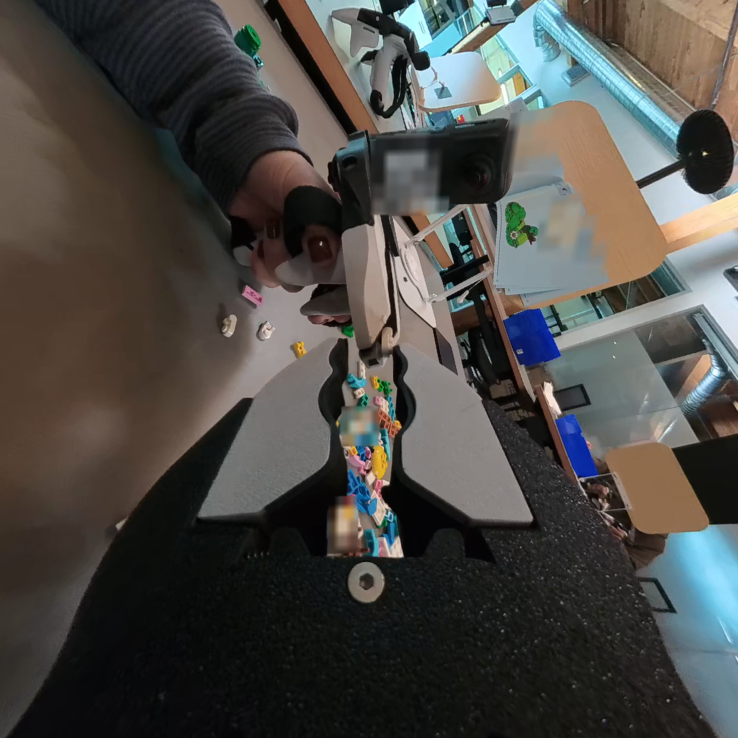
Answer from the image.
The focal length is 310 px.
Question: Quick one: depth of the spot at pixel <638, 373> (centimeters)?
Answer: 334.2

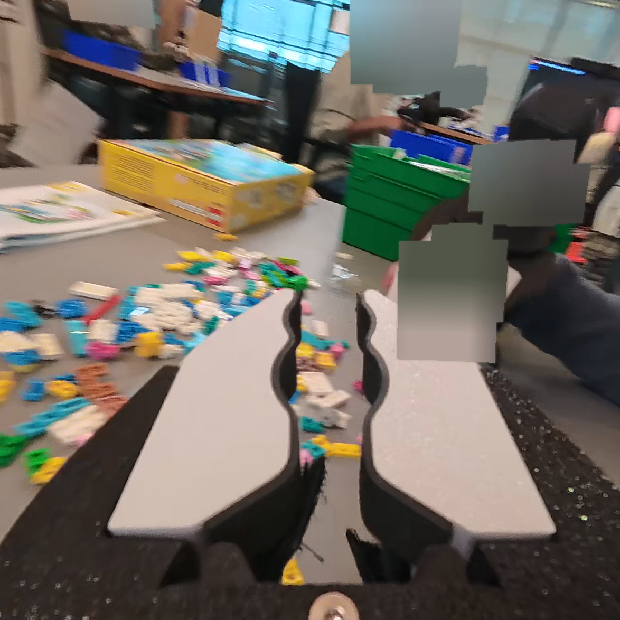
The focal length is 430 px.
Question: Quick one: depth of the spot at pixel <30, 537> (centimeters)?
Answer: 6.2

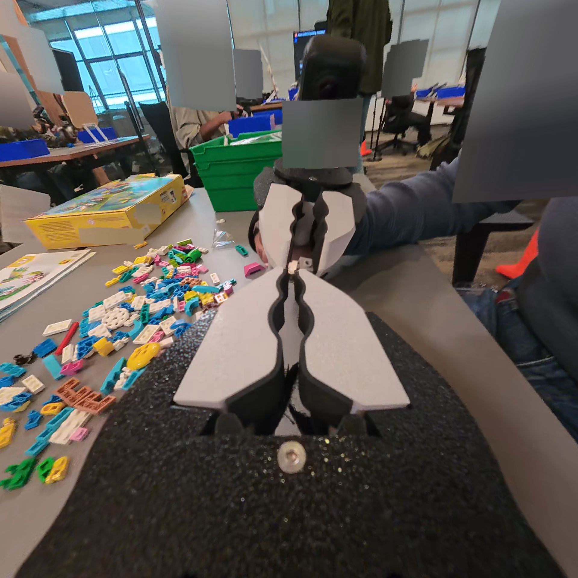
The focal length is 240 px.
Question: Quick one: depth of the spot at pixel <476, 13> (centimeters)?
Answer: 421.9

